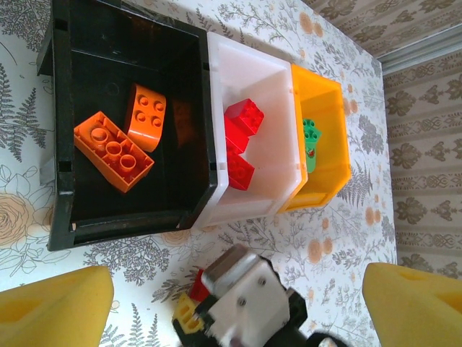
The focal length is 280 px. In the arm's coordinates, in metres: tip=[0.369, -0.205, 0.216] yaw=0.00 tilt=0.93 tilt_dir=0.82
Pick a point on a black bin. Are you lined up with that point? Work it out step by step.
Black bin: pixel (103, 47)
Spot straight below the gripper: (83, 245)
Offset right in the image ≈ -0.003 m
Offset up in the image ≈ 0.173 m
Image right, in the arm's axes = (cos(yaw), sin(yaw)) = (cos(0.00), sin(0.00)) = (1.000, 0.000)
Image up, in the arm's axes = (-sin(yaw), cos(yaw)) = (0.000, 1.000)
Move = offset right × image right + offset up × image up = -0.003 × (1.000, 0.000) + 0.173 × (0.000, 1.000) = (-0.003, 0.173) m
New position = tip + move = (0.369, -0.205) + (-0.003, 0.173) = (0.366, -0.032) m
Distance to move = √((-0.003)² + 0.173²) = 0.173 m
Lined up (within 0.02 m)? 0.173 ≥ 0.02, so no
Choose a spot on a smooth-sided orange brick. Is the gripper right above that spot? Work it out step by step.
Smooth-sided orange brick: pixel (146, 104)
Spot straight below the gripper: (83, 245)
Offset right in the image ≈ 0.038 m
Offset up in the image ≈ 0.129 m
Image right, in the arm's axes = (cos(yaw), sin(yaw)) = (cos(0.00), sin(0.00)) = (1.000, 0.000)
Image up, in the arm's axes = (-sin(yaw), cos(yaw)) = (0.000, 1.000)
Move = offset right × image right + offset up × image up = 0.038 × (1.000, 0.000) + 0.129 × (0.000, 1.000) = (0.038, 0.129) m
New position = tip + move = (0.369, -0.205) + (0.038, 0.129) = (0.407, -0.076) m
Distance to move = √(0.038² + 0.129²) = 0.134 m
Lined up (within 0.02 m)? 0.134 ≥ 0.02, so no
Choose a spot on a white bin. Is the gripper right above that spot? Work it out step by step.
White bin: pixel (244, 72)
Spot straight below the gripper: (83, 245)
Offset right in the image ≈ 0.141 m
Offset up in the image ≈ 0.188 m
Image right, in the arm's axes = (cos(yaw), sin(yaw)) = (cos(0.00), sin(0.00)) = (1.000, 0.000)
Image up, in the arm's axes = (-sin(yaw), cos(yaw)) = (0.000, 1.000)
Move = offset right × image right + offset up × image up = 0.141 × (1.000, 0.000) + 0.188 × (0.000, 1.000) = (0.141, 0.188) m
New position = tip + move = (0.369, -0.205) + (0.141, 0.188) = (0.510, -0.017) m
Distance to move = √(0.141² + 0.188²) = 0.235 m
Lined up (within 0.02 m)? 0.235 ≥ 0.02, so no
